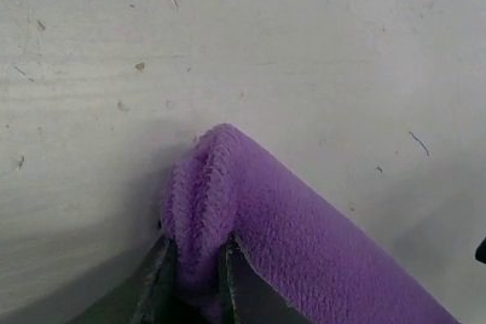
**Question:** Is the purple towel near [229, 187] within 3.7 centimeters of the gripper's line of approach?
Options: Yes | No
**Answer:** Yes

